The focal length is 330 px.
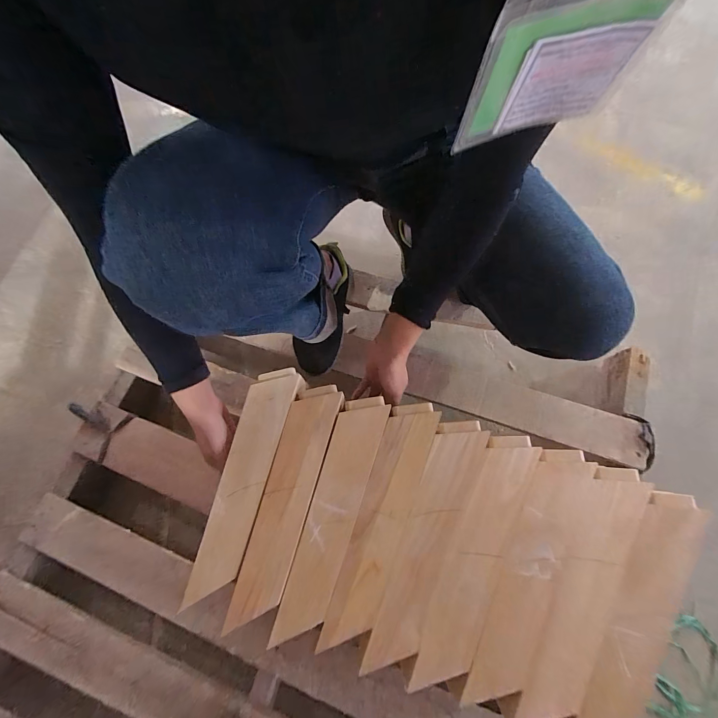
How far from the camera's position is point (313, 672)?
0.476m

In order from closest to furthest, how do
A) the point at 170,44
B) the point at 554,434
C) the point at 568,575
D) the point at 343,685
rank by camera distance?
the point at 170,44 < the point at 568,575 < the point at 343,685 < the point at 554,434

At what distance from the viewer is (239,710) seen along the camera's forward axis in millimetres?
461

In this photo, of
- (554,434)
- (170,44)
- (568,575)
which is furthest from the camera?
(554,434)

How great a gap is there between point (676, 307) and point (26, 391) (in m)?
1.485

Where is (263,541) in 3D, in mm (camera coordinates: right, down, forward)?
(-115, 220, 400)

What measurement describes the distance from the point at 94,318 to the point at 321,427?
70.4 centimetres

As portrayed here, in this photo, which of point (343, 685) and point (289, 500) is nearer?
point (289, 500)

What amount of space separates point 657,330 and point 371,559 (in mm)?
834

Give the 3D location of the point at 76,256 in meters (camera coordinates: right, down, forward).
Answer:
(-0.714, -0.258, 0.840)

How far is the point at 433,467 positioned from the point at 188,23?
0.492 meters

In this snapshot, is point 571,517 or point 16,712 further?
point 16,712

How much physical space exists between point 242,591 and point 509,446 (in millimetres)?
365

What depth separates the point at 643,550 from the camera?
379mm

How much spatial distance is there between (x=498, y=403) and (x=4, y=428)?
99.7 centimetres

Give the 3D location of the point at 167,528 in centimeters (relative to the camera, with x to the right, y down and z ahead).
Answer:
(-36.2, 32.0, 62.6)

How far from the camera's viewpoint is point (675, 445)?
2.203ft

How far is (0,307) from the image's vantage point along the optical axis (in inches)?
31.92

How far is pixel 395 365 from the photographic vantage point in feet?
1.497

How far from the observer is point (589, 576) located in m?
0.375

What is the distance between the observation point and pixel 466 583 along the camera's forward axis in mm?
383

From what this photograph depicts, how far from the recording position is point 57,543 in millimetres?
537

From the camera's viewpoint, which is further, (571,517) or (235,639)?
(235,639)
